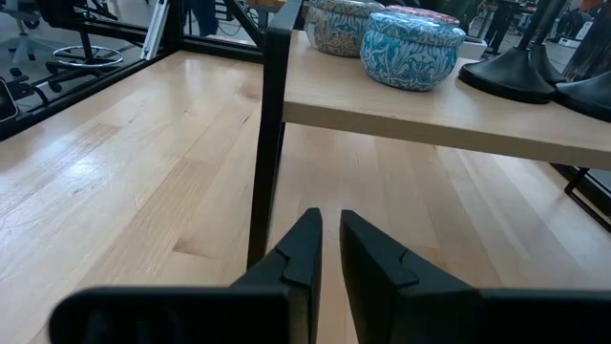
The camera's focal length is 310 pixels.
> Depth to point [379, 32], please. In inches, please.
Around 7.4 in.
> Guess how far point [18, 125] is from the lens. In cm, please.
Around 35.0 cm.
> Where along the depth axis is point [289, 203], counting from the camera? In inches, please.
Around 12.3 in.
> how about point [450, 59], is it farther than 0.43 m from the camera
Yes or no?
No.
